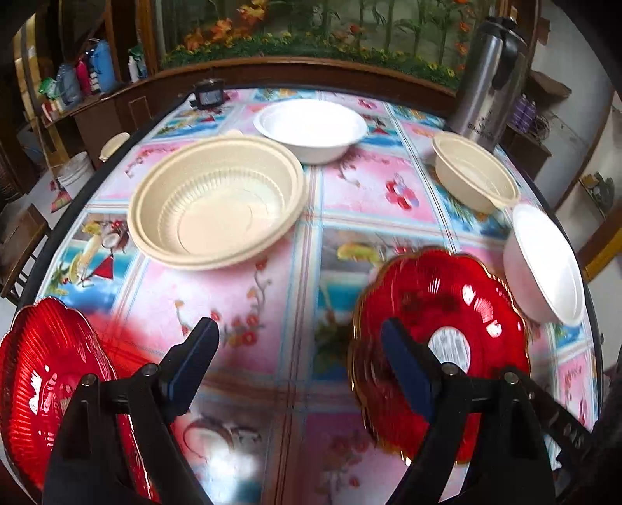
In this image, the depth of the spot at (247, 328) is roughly 0.154 m.
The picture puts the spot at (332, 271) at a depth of 0.183 m.
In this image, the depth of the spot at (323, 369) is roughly 0.141 m.
